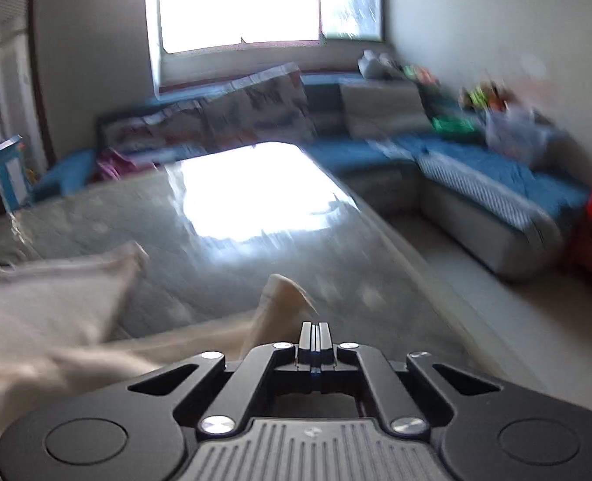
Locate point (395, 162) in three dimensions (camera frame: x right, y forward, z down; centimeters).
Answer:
(50.4, 157.2, -40.3)

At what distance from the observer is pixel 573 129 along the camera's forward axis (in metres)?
1.22

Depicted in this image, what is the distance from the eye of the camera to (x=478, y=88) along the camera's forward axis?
70.06 inches

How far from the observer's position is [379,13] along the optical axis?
250.1cm

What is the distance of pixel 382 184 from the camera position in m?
1.59

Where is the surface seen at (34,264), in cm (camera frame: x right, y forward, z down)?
(-34.6, 32.4, 2.8)

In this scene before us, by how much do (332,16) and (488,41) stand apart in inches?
57.61

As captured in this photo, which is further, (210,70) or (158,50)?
(210,70)

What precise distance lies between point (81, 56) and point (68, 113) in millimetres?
378

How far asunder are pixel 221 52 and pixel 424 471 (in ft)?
9.16

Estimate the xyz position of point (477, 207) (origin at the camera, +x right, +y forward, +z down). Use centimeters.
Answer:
(80.2, 127.9, -15.3)

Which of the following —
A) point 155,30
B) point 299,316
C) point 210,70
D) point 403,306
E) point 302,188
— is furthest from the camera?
point 210,70

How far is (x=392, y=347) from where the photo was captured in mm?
213

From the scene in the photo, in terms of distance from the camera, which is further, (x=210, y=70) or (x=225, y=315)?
(x=210, y=70)

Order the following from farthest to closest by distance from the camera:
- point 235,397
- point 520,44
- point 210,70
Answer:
point 210,70 → point 520,44 → point 235,397

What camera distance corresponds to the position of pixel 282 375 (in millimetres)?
94

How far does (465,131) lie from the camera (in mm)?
1702

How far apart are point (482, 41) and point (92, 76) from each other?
2.55 meters

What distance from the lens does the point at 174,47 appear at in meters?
2.23

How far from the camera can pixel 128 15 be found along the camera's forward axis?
1441mm

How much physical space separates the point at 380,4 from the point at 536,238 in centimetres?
269.5

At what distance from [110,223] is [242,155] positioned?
29.5 cm
